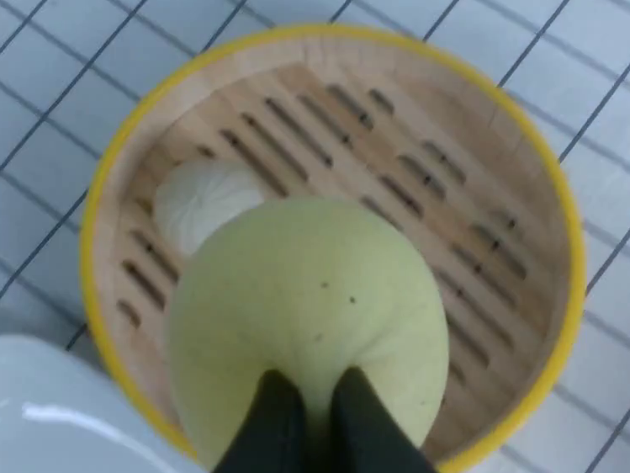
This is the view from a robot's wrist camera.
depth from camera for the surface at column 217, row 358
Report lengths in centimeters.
11.8 cm, roughly.
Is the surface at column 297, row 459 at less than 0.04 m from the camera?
no
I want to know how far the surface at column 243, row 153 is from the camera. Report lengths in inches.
The surface at column 243, row 153 sits about 15.6 in away.
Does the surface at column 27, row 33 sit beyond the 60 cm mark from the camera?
no
